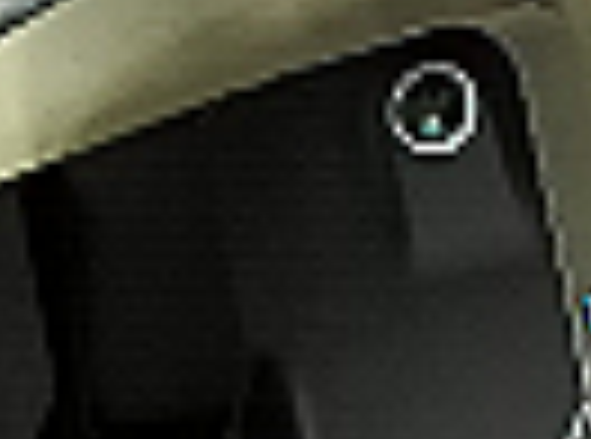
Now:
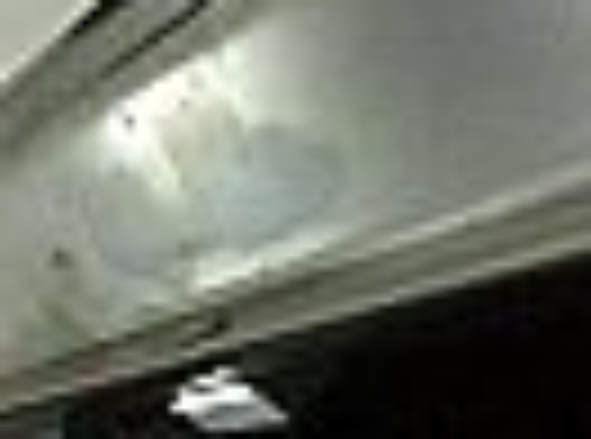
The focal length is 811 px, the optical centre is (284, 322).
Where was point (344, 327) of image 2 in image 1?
out of view
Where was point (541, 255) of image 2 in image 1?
out of view
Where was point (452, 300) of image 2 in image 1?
out of view
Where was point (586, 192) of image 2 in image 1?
out of view
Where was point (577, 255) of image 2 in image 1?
out of view
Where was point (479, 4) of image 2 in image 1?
out of view
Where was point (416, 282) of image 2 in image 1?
out of view
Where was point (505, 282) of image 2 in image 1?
out of view
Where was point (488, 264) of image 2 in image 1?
out of view
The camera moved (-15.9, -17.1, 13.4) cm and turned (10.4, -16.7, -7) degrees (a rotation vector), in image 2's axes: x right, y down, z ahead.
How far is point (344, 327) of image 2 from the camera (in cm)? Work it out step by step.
In image 1: out of view, so can't triangulate
Depth by eye ≈ 16.0 cm
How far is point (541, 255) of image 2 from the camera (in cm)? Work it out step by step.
In image 1: out of view, so can't triangulate
Depth by eye ≈ 13.9 cm
